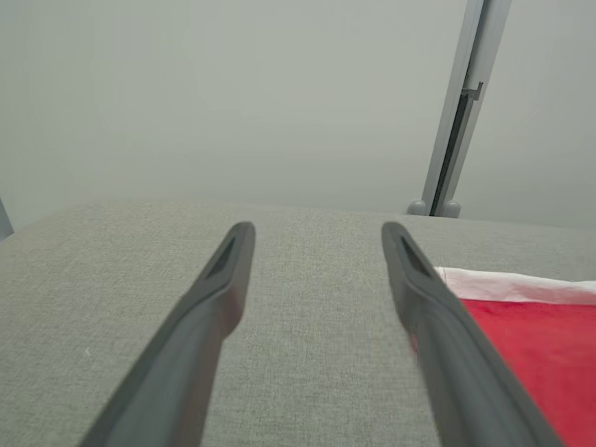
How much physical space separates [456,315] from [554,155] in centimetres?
86.6

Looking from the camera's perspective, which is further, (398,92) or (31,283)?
(398,92)

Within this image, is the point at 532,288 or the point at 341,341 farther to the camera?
the point at 532,288

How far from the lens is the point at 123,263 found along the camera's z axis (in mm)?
324

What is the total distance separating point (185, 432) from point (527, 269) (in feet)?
1.203

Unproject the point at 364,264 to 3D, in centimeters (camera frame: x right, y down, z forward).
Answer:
(6.7, 4.0, 32.6)

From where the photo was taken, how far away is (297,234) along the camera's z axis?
38.3cm

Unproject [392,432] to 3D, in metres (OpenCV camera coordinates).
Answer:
(0.054, 0.121, 0.182)

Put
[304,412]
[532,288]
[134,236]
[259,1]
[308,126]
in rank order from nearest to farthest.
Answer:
[304,412] < [532,288] < [134,236] < [259,1] < [308,126]

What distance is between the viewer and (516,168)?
0.736 metres

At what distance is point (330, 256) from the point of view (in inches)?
13.33

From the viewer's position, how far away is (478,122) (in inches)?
27.50

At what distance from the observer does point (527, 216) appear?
782 mm

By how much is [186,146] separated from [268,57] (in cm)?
27.3

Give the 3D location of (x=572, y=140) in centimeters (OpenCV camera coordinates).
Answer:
(61.9, -19.0, 68.6)

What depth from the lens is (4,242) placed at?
36.5cm

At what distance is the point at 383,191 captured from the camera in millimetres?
790

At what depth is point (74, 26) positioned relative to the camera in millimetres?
696

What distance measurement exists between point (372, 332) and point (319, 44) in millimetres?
600

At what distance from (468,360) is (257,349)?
0.633 ft

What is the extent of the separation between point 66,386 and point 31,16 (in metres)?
0.814

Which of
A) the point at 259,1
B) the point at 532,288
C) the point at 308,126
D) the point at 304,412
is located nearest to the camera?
the point at 304,412
